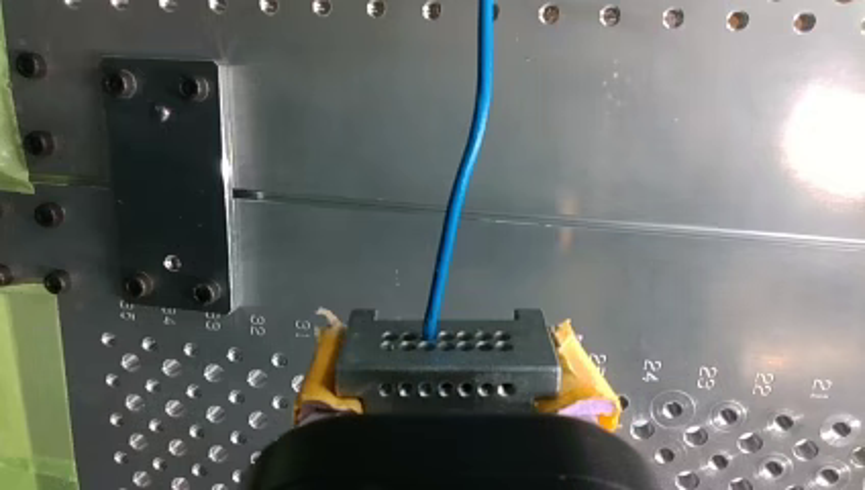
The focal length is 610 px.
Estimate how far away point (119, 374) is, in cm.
27.8
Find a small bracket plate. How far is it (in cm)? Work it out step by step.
Location: (164, 115)
Edges: (159, 60), (176, 307)
Apparent size = sqrt((176 - 159)**2 + (307 - 60)**2) = 248 px
Physical size ~ 9.8 cm
Distance = focal length * physical size / apparent size = 610 * 9.8 / 248 = 24.1 cm
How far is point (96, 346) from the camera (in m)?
0.28
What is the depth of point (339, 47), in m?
0.22
